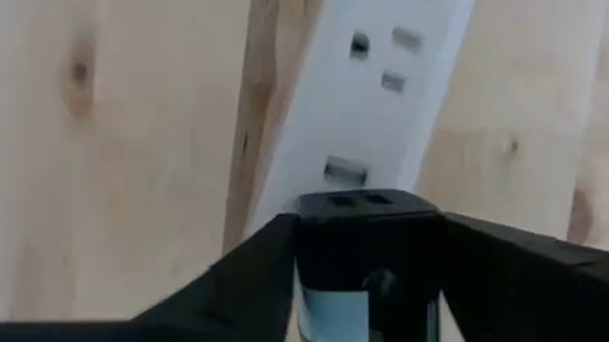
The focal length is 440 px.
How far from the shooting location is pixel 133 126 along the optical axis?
142mm

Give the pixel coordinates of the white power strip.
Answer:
[389,60]

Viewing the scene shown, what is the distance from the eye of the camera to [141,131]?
0.467ft

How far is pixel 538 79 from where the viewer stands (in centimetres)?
15.9

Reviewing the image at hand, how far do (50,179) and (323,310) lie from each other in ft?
0.331

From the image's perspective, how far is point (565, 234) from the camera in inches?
6.57

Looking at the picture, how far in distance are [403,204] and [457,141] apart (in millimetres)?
71

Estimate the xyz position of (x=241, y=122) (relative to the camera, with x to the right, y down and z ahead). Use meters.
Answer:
(-0.021, -0.016, 0.146)

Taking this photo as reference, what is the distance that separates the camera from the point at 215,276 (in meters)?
0.071

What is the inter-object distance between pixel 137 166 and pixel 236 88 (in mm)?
41

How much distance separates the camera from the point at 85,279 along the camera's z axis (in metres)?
0.145

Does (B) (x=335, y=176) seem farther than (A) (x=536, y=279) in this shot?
Yes

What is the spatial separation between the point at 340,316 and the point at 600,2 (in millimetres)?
158

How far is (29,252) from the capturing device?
0.142m

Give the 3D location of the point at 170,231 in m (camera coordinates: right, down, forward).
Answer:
(-0.044, 0.020, 0.147)

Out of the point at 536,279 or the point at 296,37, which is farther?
the point at 296,37

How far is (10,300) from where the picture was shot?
0.142 m

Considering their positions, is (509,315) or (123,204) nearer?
(509,315)
